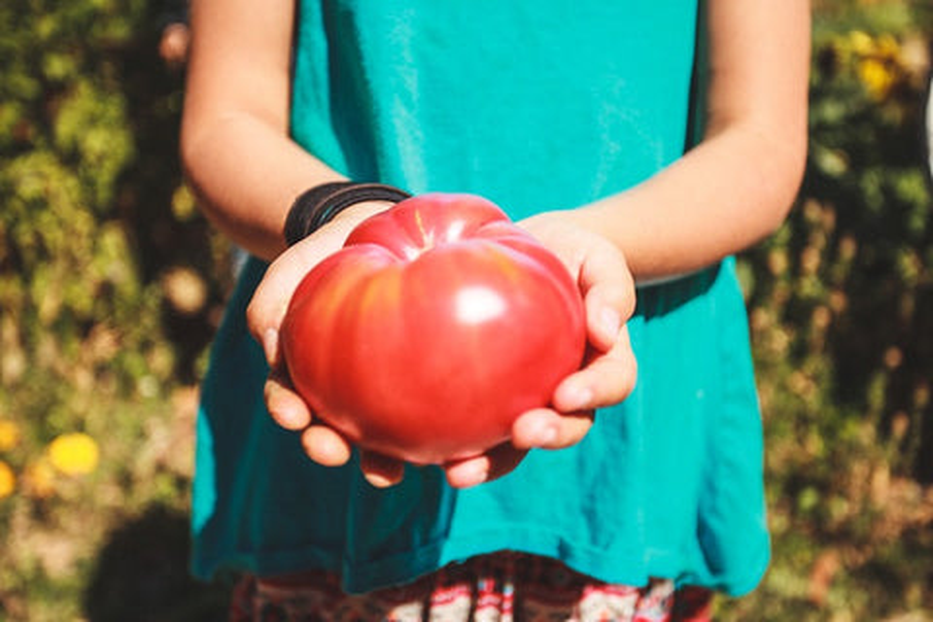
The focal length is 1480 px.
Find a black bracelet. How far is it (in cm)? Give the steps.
Position in the image: (333, 205)
Opposite edges: (286, 222), (395, 187)
Size in pixels = √((395 - 286)² + (222 - 187)²) = 114 px
Real size ≈ 5.3 cm
Depth = focal length · real size / size in pixels = 1480 · 5.3 / 114 = 68.8 cm
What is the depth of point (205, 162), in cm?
74.1
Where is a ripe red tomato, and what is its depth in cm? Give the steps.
Position in the image: (434, 331)
Opposite edges: (290, 370), (574, 288)
Size in pixels = √((574 - 290)² + (370 - 288)²) = 296 px
Real size ≈ 12.1 cm
Depth = focal length · real size / size in pixels = 1480 · 12.1 / 296 = 60.5 cm
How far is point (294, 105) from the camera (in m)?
0.783
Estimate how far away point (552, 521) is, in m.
0.770
